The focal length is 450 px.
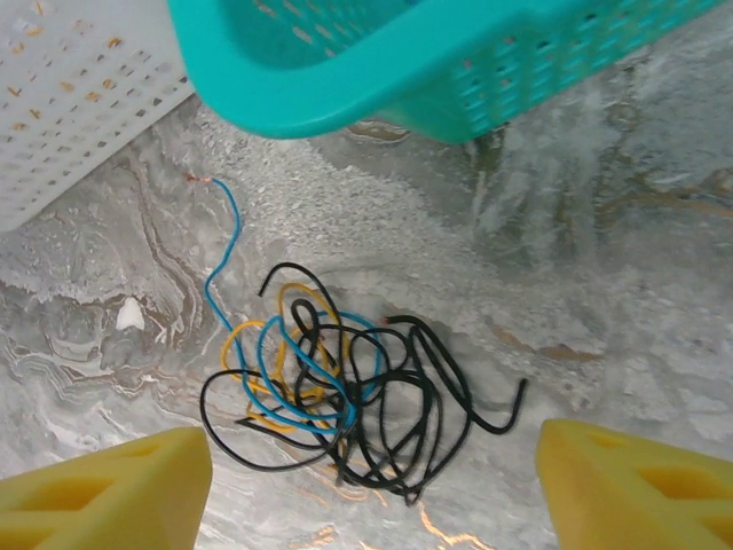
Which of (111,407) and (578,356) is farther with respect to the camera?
(111,407)

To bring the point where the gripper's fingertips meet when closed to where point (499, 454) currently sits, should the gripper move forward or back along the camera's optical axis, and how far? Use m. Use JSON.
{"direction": "forward", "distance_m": 0.063}

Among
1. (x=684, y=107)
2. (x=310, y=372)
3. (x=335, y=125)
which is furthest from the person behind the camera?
(x=310, y=372)

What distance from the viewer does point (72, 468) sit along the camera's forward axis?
0.073 m

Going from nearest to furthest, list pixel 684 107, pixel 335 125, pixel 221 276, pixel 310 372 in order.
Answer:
pixel 335 125
pixel 684 107
pixel 310 372
pixel 221 276

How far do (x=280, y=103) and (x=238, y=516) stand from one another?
0.182 m

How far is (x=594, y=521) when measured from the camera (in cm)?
7.3

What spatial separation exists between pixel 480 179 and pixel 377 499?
130 millimetres

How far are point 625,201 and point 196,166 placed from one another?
0.660ft

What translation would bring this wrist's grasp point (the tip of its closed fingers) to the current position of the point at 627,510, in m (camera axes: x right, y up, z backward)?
(0.036, 0.002, 0.030)

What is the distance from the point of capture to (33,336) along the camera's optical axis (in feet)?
0.888

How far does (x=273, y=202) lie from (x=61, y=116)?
0.336 feet

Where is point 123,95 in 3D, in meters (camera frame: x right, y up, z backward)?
(-0.116, 0.085, -0.210)

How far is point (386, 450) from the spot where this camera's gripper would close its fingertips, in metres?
0.085

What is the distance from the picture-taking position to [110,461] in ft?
0.246

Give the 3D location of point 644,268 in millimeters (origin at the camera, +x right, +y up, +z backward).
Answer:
(92, 2, -147)

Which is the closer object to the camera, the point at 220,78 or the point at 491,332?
the point at 220,78

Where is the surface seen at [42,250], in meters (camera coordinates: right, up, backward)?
(-0.206, 0.016, -0.280)

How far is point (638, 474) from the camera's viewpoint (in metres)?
0.069

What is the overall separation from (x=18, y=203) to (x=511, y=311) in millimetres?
274

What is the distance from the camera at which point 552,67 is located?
0.129 m

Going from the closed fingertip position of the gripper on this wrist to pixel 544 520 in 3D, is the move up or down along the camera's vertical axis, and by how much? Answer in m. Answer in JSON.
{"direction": "down", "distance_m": 0.046}

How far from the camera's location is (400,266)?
0.182 meters

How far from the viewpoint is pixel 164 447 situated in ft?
0.262

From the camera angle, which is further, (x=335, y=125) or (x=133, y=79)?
(x=133, y=79)

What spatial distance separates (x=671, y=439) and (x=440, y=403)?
0.240ft

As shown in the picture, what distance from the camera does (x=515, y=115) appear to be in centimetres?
16.5
